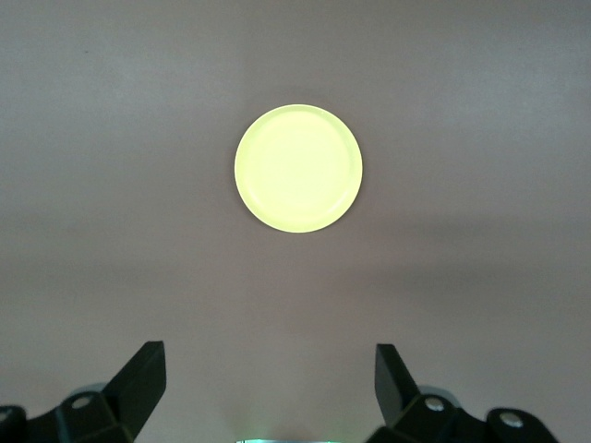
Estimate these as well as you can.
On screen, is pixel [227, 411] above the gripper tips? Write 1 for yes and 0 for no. 0
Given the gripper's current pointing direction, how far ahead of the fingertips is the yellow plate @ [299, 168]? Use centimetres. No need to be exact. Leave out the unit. 38
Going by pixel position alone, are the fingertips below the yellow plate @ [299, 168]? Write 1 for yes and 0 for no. 1
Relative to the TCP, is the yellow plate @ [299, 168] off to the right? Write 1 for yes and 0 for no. 1
